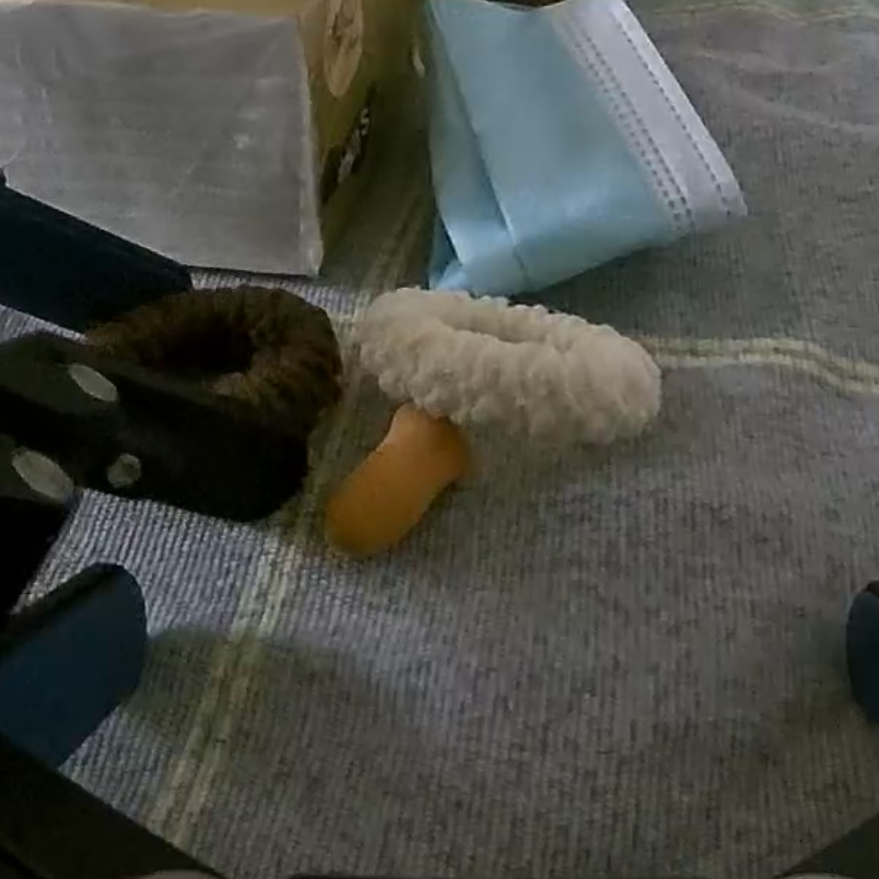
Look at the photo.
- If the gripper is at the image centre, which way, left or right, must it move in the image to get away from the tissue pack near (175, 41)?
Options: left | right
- right
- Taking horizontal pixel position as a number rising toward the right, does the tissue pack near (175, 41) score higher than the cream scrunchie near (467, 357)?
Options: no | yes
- no
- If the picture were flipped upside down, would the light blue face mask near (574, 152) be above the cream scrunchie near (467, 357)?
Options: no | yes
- no
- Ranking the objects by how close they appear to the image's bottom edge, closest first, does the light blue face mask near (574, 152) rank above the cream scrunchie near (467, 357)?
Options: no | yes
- no
